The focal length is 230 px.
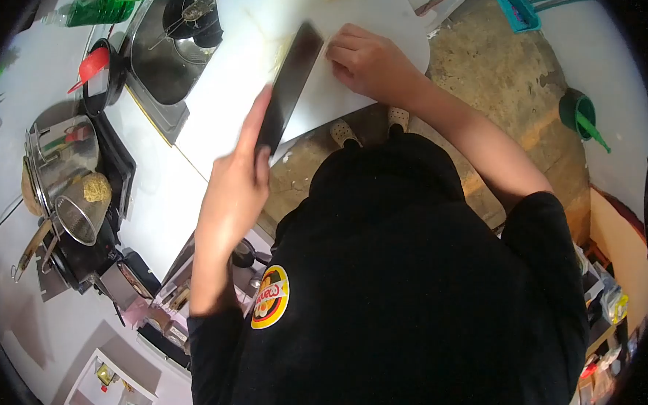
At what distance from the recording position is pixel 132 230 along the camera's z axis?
1.835 feet

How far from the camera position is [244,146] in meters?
0.20

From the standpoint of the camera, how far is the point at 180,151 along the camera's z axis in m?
0.37

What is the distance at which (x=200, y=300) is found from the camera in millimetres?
243

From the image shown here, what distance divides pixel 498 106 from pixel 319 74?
1215 mm

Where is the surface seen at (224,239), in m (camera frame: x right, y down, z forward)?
(-0.100, 0.037, 0.210)

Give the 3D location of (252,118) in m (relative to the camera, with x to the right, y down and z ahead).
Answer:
(-0.067, -0.080, 0.196)

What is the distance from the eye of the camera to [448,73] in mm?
884

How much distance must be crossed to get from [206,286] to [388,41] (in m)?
0.35

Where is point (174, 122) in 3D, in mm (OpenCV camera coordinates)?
(-294, -160, 355)

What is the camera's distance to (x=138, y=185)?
17.61 inches

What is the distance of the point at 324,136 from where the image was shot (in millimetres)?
1190

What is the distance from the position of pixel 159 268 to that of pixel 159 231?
225 mm

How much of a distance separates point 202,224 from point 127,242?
757 mm

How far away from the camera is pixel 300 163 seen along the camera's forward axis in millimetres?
1312

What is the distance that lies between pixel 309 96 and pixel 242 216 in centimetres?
17.4

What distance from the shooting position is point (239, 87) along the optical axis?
295 mm
